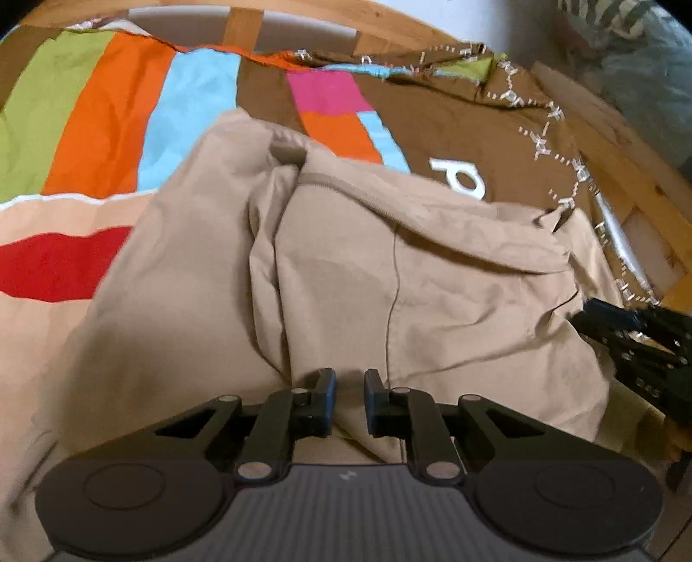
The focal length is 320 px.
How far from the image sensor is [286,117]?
0.920 ft

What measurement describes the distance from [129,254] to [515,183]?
1.309ft

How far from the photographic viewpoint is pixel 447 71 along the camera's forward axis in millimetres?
373

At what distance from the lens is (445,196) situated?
0.279 meters

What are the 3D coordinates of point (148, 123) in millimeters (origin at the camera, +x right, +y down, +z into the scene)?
(-184, -161, 221)

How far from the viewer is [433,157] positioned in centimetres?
32.0

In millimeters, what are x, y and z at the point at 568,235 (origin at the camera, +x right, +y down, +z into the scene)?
(233, -69, 284)

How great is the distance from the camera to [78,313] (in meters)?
0.132

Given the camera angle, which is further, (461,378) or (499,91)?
(499,91)

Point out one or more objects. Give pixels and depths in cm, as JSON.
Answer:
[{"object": "large beige garment", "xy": [346, 276], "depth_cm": 17.1}, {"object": "colourful striped quilt", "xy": [129, 113], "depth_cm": 21.6}]

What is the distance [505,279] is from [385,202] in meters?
0.107

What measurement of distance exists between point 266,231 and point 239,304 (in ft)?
0.142

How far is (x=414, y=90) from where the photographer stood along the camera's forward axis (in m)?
0.367

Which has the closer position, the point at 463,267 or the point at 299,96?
the point at 463,267

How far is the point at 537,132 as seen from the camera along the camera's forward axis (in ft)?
1.186

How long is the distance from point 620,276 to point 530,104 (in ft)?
0.895

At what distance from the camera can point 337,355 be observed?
0.508ft

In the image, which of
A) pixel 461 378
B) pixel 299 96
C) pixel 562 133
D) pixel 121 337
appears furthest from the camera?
pixel 562 133
